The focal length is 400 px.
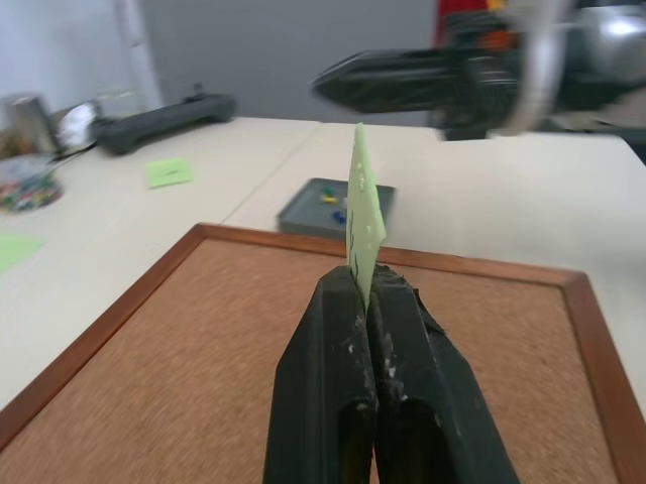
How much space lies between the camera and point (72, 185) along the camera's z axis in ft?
1.582

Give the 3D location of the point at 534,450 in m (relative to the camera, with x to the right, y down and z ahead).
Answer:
(0.091, 0.088, 0.171)

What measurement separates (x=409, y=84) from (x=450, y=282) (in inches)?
5.22

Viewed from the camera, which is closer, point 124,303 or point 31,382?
point 31,382

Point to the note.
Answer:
(363, 202)

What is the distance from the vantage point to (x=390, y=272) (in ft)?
0.275

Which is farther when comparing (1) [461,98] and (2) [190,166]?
(2) [190,166]

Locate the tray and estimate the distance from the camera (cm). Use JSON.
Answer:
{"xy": [303, 214], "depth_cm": 36.8}

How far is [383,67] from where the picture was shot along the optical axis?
0.615 feet

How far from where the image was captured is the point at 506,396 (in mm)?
192

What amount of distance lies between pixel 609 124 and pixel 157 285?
0.288 m

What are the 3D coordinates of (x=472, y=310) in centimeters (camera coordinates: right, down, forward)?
(9.0, 3.8, 24.1)

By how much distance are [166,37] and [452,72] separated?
30.94 inches

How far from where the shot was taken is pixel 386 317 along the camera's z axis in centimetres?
6.9

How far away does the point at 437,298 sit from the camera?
0.251 metres

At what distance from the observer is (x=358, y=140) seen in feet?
0.316

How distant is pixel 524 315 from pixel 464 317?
0.036 m

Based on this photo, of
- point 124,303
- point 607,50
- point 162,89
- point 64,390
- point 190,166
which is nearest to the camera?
point 607,50

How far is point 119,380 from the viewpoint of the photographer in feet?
0.691
